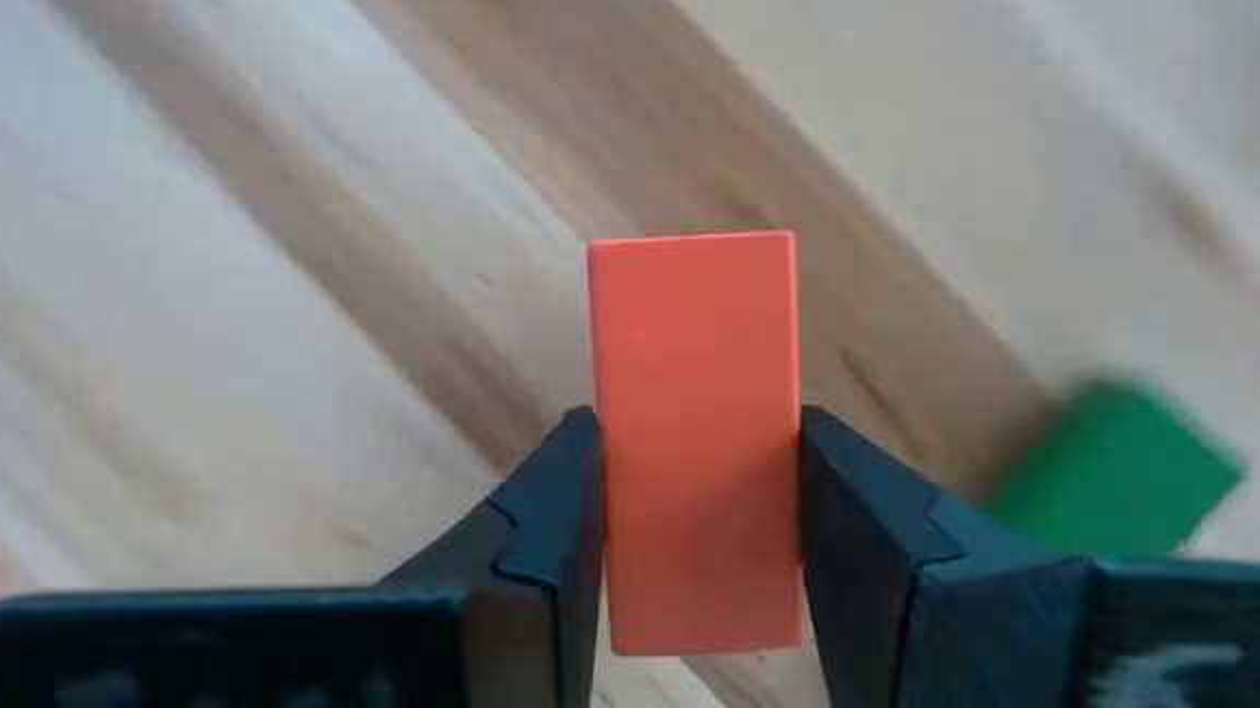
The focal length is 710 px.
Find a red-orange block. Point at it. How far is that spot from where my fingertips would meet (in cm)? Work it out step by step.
Where the fingertips would meet: pixel (692, 437), depth ≈ 10.9 cm
Red-orange block: pixel (691, 437), depth ≈ 10.4 cm
Ahead = object depth - fingertip depth = 10.4 - 10.9 = -0.5 cm
Right of the fingertips ≈ -0.1 cm
Down from the fingertips ≈ -0.1 cm
Distance = sqrt(ahead^2 + right^2 + down^2) = sqrt((-0.5)^2 + (-0.1)^2 + (-0.1)^2) = 0.5 cm
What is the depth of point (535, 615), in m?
0.06
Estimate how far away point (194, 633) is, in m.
0.04
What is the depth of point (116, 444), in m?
0.14
